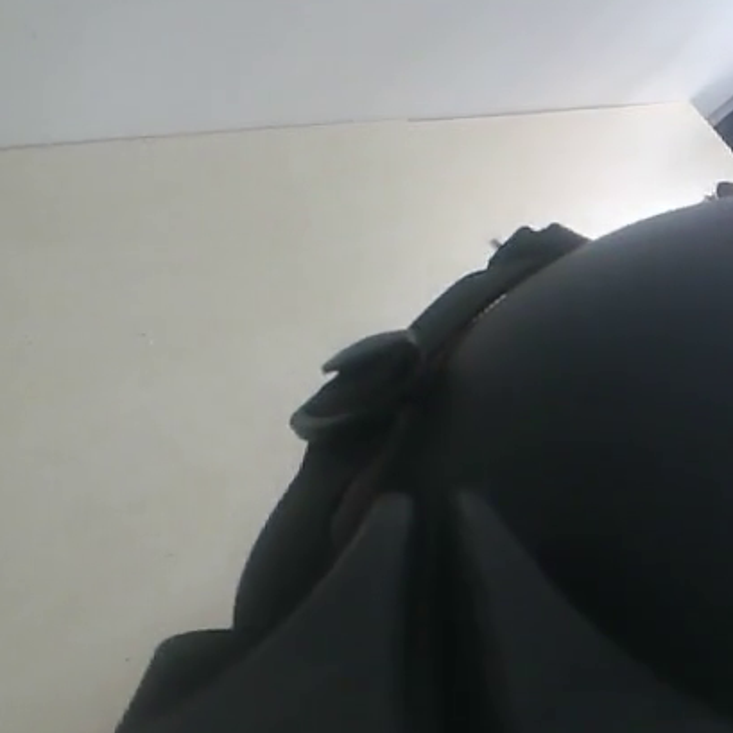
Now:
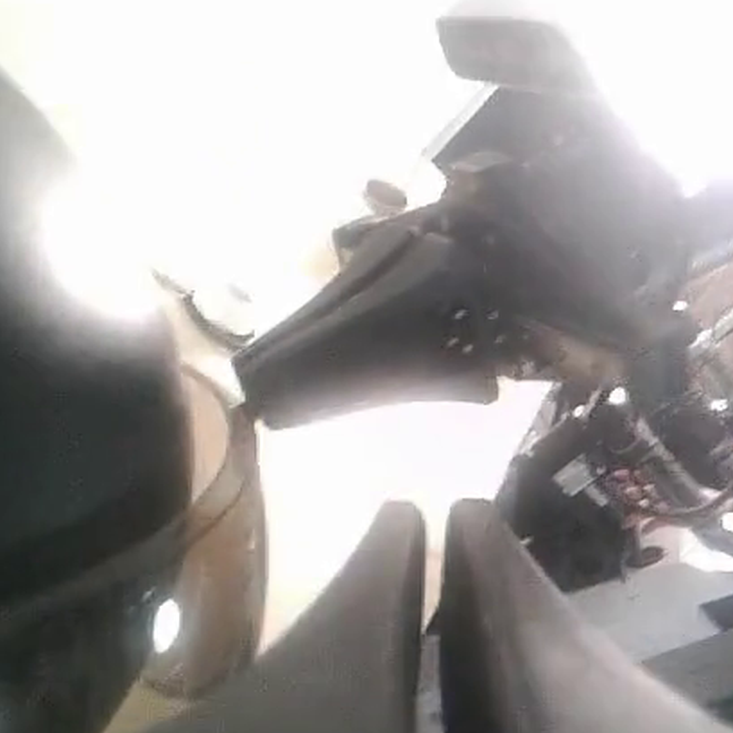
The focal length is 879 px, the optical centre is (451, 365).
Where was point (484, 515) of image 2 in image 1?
moved
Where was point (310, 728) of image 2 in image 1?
on the gripper
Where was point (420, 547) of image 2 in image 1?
moved
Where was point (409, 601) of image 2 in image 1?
on the gripper
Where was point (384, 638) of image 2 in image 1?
on the gripper
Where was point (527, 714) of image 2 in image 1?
on the gripper
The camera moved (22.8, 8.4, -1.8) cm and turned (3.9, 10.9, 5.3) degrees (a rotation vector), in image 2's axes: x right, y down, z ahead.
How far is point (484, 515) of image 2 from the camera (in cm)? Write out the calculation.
Match in image 1: it moved, so can't triangulate
Depth by eye ≈ 11.1 cm
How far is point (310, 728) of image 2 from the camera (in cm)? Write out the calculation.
Match in image 1: it moves with the camera, so can't triangulate
Depth by eye ≈ 6.2 cm
